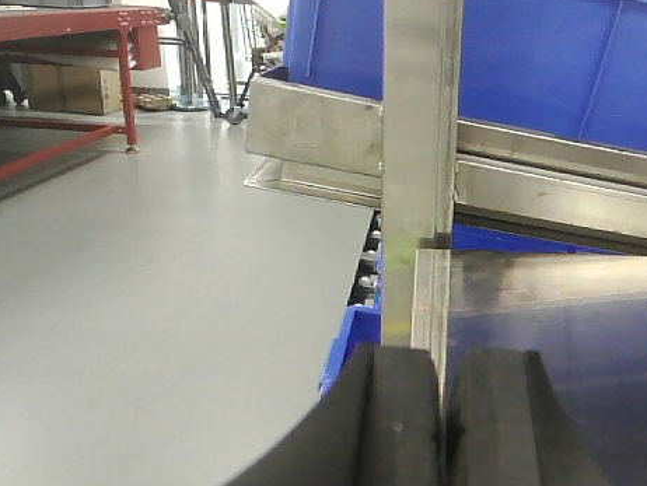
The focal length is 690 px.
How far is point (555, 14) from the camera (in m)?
0.656
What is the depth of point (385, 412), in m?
0.096
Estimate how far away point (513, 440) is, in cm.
8.9
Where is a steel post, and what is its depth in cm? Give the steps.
Location: (418, 133)
Edge pixels: (383, 140), (456, 141)
Size in the image = sqrt((456 - 383)^2 + (141 - 140)^2) = 73 px
True size: about 5.9 cm
Depth = focal length * true size / size in the image = 690 * 5.9 / 73 = 55.8 cm
